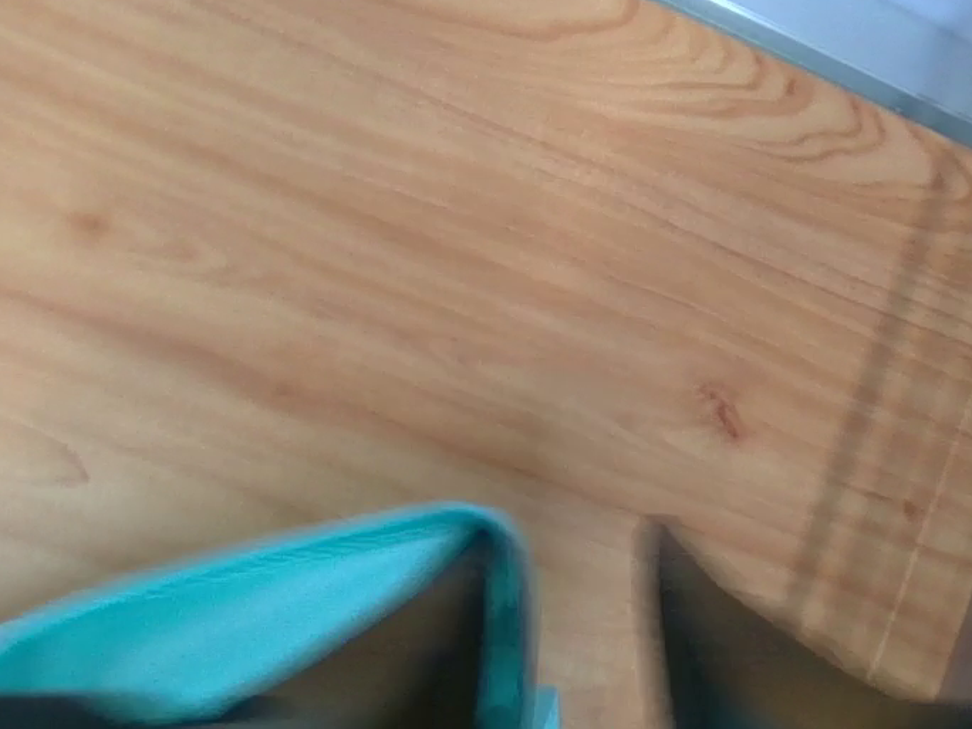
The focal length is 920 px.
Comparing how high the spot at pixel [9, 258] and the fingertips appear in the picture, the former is higher.
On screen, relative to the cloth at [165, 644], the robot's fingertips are higher.
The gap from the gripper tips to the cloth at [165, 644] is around 0.109 m.
